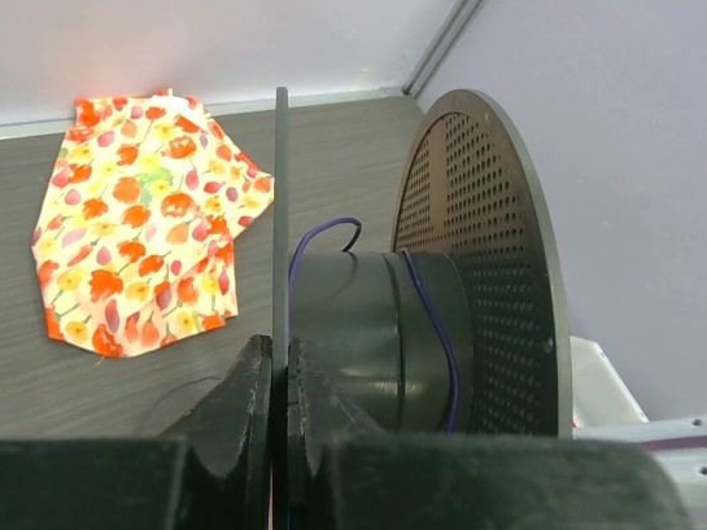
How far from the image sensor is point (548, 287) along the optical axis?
13.4cm

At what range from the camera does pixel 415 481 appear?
0.032m

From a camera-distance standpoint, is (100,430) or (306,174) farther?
(306,174)

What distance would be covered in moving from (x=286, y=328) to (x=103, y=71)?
725 millimetres

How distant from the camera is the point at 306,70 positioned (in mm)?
927

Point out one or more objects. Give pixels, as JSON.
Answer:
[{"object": "thin dark cable", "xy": [454, 377]}]

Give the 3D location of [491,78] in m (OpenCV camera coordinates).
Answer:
(0.227, -0.313, 0.980)

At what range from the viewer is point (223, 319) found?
0.653 m

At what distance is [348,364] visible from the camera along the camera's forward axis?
0.548ft

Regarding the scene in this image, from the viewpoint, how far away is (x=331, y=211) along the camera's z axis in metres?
0.848

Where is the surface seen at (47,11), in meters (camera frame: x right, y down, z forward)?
(-0.352, -0.294, 0.611)

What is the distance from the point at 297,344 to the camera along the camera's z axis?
13.3 centimetres

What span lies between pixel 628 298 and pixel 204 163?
64.6cm

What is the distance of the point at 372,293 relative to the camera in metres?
0.178

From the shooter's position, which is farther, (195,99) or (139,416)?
(195,99)

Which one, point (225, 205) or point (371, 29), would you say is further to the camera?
point (371, 29)

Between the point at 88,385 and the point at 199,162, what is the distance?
0.318 meters

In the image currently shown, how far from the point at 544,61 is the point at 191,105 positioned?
1.770 ft
